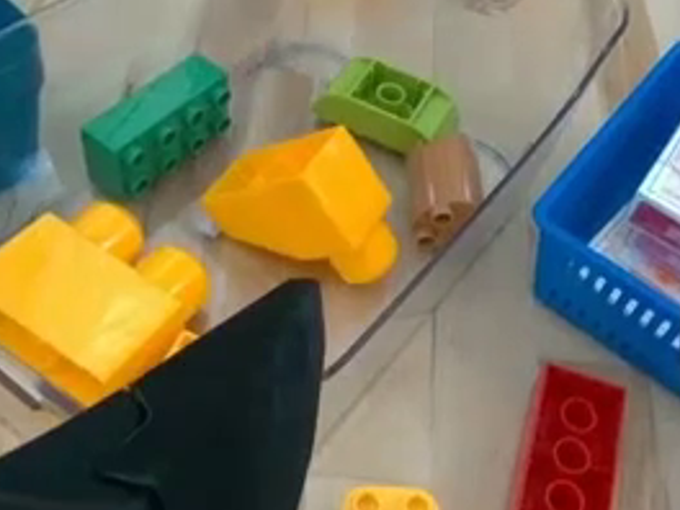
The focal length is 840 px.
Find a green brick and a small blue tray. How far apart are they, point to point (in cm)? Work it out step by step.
Green brick: at (155, 130), depth ≈ 33.6 cm
Small blue tray: at (591, 289), depth ≈ 32.6 cm
Difference across the image ≈ 18.4 cm
Depth difference = 33.6 - 32.6 = 1.0 cm
Straight-line distance = √(difference across the image² + depth difference²) = √(18.4² + 1.0²) = 18.4 cm
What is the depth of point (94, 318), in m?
0.275
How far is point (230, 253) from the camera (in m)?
0.342
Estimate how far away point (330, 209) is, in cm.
31.2
